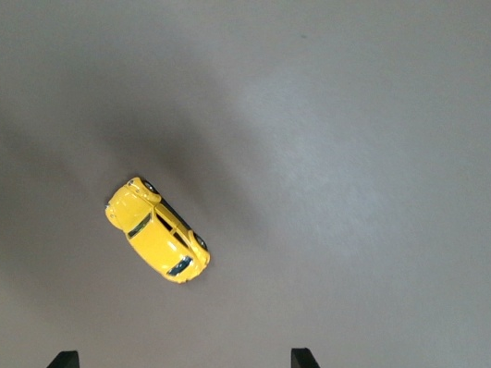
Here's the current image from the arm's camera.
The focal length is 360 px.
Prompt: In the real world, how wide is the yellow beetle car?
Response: 4.7 centimetres, roughly.

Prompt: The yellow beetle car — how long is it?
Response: Roughly 9.7 centimetres at its longest.

